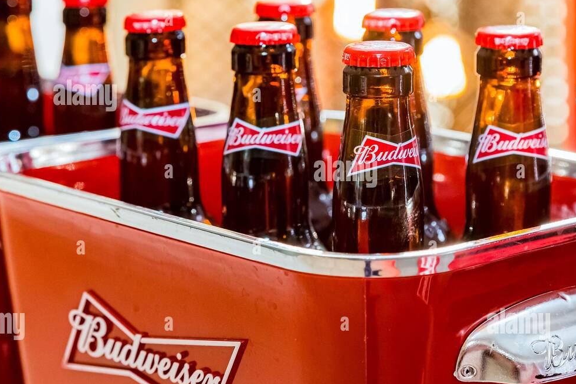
the chrome handle on bucket/the brown glass bottle near 306,101 farther from lens - The brown glass bottle
farther from camera (pixel 174,337 vs pixel 3,79) - Pixel 3,79
the red bottle cap near 378,54 camera distance - 56.8 cm
depth to pixel 100,46 - 80.7 cm
d(the red bottle cap near 378,54, the brown glass bottle near 306,101) - 15.5 cm
